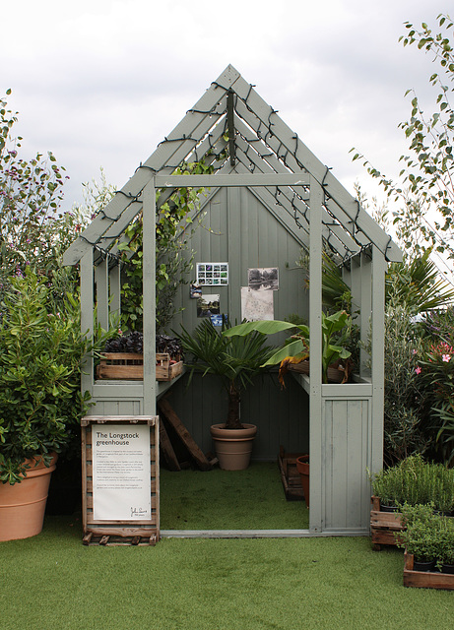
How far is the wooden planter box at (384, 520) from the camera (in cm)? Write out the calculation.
Opposite edges: (377, 497), (377, 550)
Physical span ≈ 35.3 cm
Apparent span = 550 - 497 = 53 px
Focal length ≈ 560 px
Depth = focal length * physical span / apparent span = 560 * 35.3 / 53 = 373.0 cm
